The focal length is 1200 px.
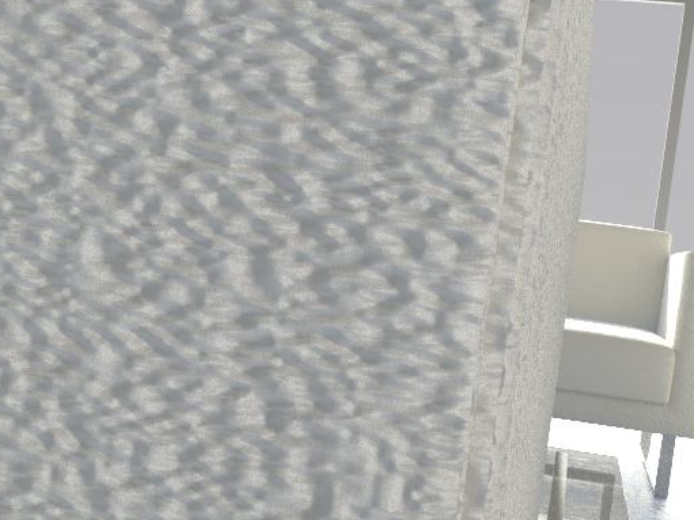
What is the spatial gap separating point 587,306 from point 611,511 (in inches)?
73.9

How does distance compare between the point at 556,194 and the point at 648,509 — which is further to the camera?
the point at 648,509

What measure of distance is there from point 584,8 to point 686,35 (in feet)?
17.6

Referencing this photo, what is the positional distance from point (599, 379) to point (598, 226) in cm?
72

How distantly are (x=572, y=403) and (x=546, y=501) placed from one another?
1.28 meters

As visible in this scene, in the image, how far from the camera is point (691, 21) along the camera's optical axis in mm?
5330

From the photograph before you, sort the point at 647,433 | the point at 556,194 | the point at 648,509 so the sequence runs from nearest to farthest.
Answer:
the point at 556,194, the point at 648,509, the point at 647,433

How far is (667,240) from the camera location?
3451 mm

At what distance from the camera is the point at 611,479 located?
190 cm

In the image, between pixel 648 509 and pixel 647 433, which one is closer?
pixel 648 509

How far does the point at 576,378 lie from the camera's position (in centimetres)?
289

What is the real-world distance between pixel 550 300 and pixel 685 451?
3.64 metres

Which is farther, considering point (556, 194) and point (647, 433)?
point (647, 433)

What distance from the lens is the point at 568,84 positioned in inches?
8.0

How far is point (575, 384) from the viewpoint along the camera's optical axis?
9.49 feet

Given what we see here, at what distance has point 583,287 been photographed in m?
3.48

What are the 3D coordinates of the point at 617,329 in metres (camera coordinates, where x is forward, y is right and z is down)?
(3.01, 0.67, 0.17)

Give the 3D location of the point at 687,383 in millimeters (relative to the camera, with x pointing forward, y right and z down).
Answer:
(2856, 799, 291)

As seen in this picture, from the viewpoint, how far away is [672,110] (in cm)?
534

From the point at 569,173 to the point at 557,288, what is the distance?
60mm

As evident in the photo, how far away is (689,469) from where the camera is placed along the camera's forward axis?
3394mm

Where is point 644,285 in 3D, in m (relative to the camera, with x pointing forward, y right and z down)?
(3.46, 0.84, 0.07)

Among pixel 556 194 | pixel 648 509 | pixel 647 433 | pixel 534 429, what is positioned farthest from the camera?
pixel 647 433
